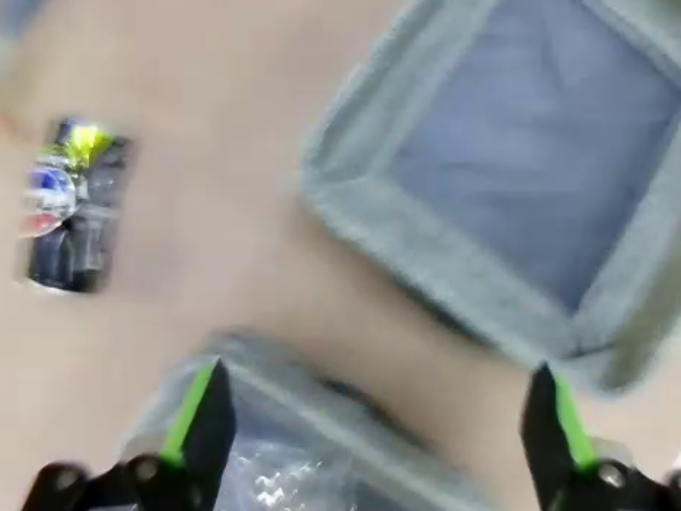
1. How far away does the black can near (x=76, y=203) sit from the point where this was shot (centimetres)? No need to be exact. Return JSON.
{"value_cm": 30}
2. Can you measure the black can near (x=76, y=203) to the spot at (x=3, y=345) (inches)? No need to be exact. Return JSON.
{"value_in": 6}
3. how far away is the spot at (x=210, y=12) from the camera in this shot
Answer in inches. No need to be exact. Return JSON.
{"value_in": 13}
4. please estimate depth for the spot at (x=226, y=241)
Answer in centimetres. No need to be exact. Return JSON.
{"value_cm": 33}
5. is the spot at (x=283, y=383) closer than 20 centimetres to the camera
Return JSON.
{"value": false}
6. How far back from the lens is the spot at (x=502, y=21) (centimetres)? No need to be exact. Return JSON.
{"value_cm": 32}
